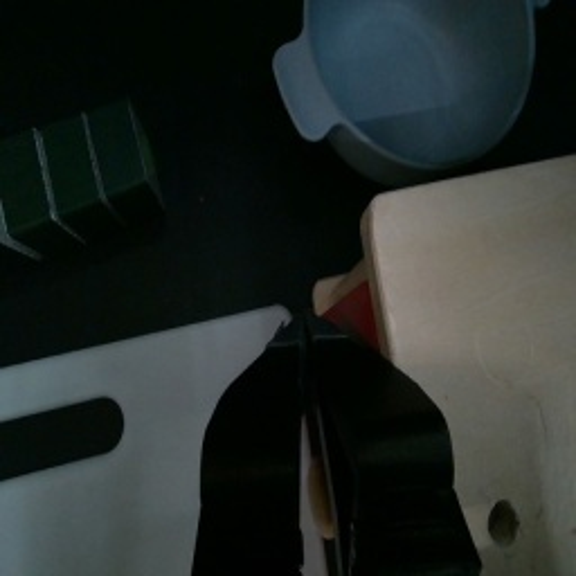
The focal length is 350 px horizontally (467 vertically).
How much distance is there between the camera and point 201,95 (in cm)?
23.7

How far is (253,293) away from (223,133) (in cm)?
8.3

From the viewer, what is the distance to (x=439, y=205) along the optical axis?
121 millimetres

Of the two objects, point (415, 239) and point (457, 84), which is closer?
point (415, 239)

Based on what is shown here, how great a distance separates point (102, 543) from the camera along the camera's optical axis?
0.193 m

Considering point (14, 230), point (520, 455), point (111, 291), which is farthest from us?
point (111, 291)

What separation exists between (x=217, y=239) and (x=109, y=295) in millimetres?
70

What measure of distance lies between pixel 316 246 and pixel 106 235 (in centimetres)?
13.0

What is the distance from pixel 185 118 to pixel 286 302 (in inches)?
4.51

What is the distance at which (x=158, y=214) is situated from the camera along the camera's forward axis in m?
0.221

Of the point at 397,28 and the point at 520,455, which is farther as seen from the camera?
the point at 397,28

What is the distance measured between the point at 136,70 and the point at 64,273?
11.1 centimetres

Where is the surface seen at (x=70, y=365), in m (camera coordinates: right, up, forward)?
(-0.126, -0.034, 0.205)

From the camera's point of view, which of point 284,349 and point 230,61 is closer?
point 284,349

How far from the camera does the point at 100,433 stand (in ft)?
0.661

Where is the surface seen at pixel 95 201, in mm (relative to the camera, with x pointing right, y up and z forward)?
(-98, 34, 181)

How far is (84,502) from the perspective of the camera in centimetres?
19.6

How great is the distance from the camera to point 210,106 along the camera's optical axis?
0.236 meters

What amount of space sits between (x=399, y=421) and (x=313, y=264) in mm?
156

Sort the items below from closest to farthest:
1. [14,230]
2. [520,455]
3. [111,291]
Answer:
[520,455] → [14,230] → [111,291]

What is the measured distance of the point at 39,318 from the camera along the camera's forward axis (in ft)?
0.682

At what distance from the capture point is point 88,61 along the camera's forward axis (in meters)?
0.234

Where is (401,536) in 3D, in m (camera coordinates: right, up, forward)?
(0.022, -0.034, 0.065)
